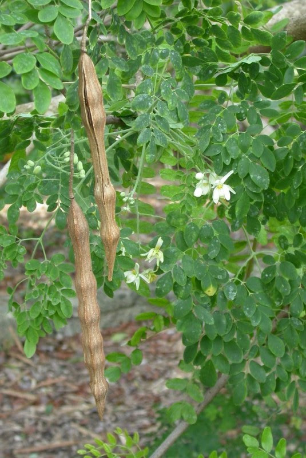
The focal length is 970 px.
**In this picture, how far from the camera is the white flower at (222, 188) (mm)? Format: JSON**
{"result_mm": 839}

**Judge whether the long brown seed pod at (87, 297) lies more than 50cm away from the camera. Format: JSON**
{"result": true}

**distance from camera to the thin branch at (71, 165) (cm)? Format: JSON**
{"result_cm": 67.9}

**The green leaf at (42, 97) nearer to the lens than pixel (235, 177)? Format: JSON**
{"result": true}

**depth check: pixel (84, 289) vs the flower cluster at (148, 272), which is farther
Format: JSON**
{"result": "flower cluster at (148, 272)"}

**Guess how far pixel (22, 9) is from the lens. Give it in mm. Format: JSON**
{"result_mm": 739}

